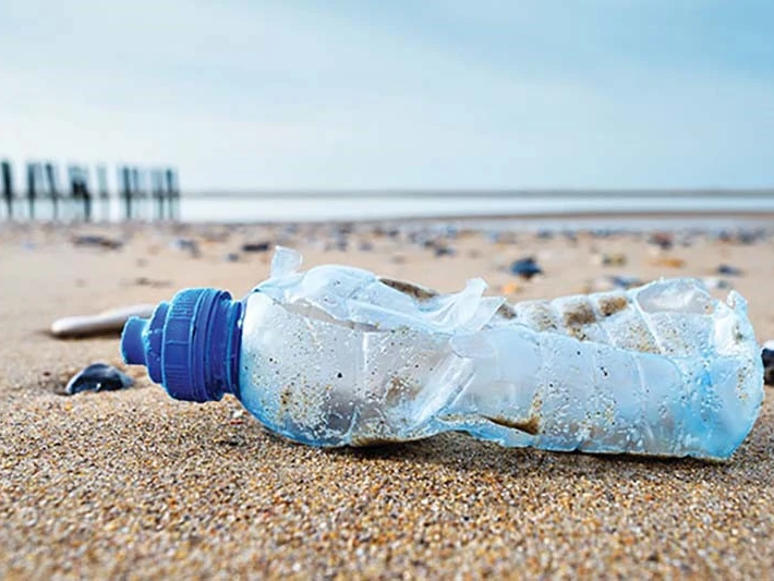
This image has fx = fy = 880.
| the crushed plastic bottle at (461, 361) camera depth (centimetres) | 27.5 |
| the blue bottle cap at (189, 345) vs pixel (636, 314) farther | pixel (636, 314) |
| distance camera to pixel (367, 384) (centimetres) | 27.4 |
